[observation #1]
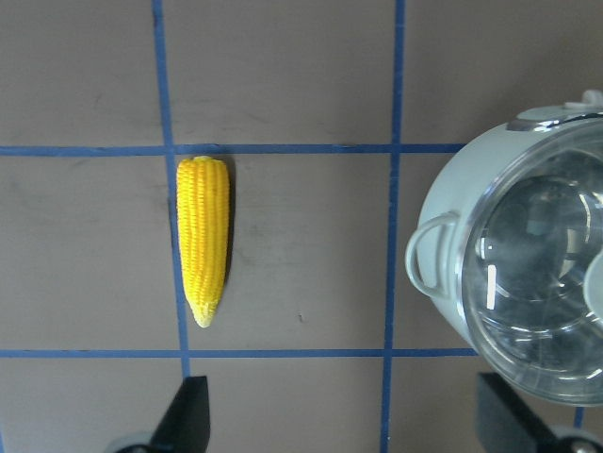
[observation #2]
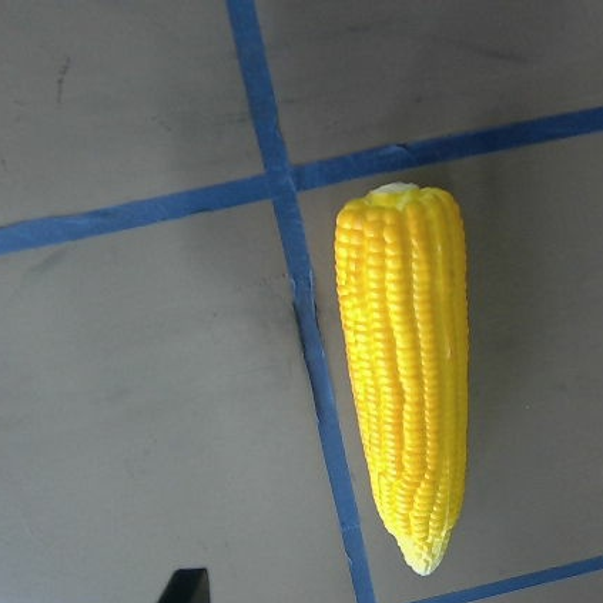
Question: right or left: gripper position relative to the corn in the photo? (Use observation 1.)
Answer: right

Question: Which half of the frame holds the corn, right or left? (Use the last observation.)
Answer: right

